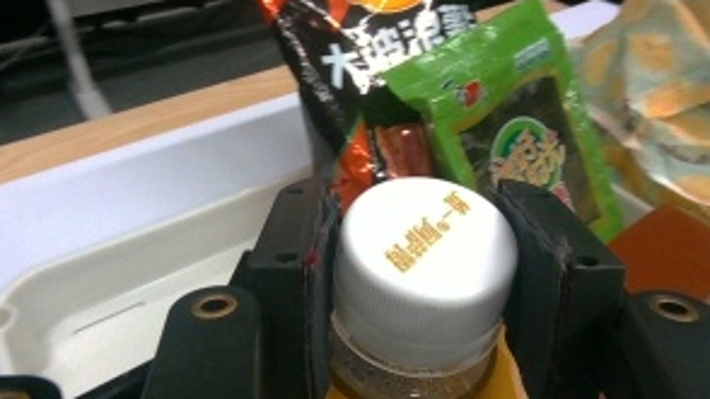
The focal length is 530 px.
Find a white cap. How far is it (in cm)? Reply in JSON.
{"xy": [426, 255], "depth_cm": 8.6}
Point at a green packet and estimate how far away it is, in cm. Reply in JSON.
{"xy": [491, 90], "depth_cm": 25.7}
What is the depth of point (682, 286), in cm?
22.8
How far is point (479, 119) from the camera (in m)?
0.255
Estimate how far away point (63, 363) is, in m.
0.251
